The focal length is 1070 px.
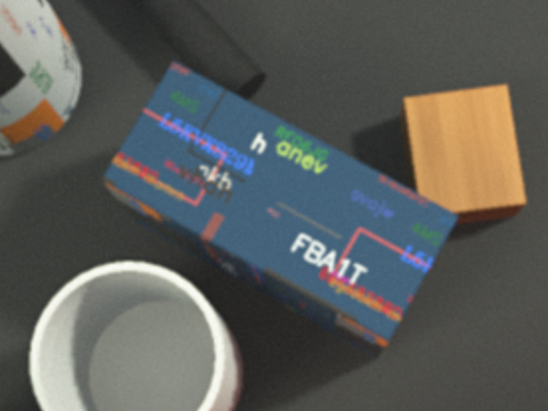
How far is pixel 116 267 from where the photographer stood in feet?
1.374

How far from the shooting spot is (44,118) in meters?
0.504

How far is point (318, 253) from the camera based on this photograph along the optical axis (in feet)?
1.398

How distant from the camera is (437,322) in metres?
0.502

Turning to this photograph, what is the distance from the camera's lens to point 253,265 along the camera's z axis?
1.400ft

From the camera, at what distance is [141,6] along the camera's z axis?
0.523 meters

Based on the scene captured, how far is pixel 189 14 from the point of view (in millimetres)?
515

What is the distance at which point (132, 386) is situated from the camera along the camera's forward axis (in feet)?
1.635
